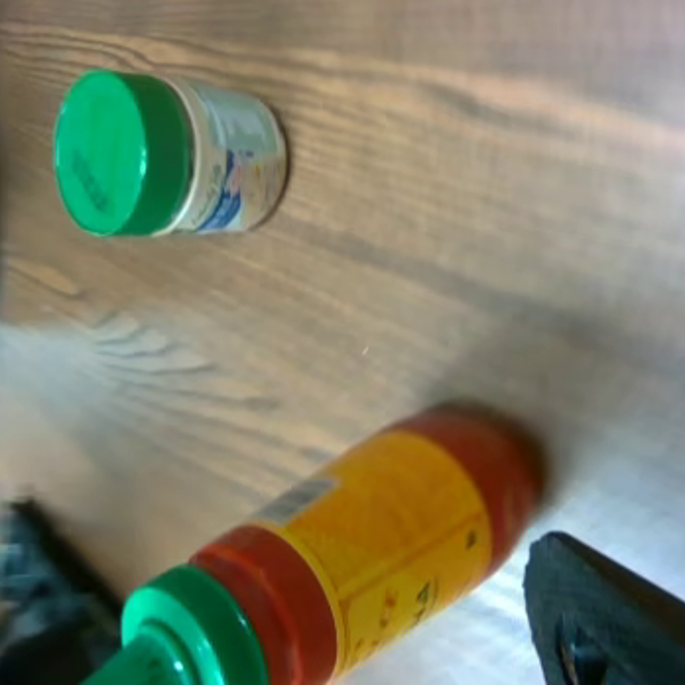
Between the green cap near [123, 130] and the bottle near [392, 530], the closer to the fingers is the bottle.
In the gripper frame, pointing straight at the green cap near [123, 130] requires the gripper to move up.
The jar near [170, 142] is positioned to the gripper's left.
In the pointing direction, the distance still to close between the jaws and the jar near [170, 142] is 178 mm.
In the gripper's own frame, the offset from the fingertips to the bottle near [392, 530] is 39 mm to the right, 57 mm down and 70 mm forward.
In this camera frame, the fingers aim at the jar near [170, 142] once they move up.
